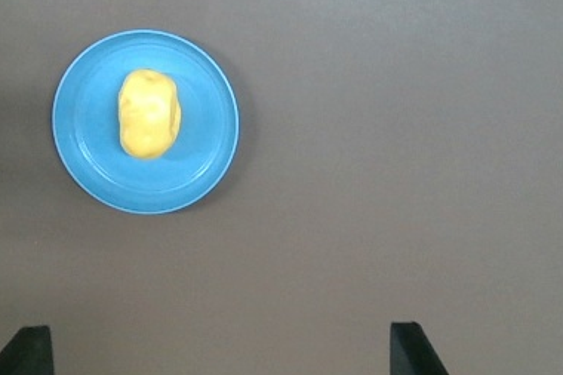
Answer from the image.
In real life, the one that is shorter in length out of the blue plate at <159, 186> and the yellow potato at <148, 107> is the yellow potato.
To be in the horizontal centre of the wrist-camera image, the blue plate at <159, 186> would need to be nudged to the right.
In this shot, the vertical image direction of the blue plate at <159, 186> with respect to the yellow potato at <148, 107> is down.
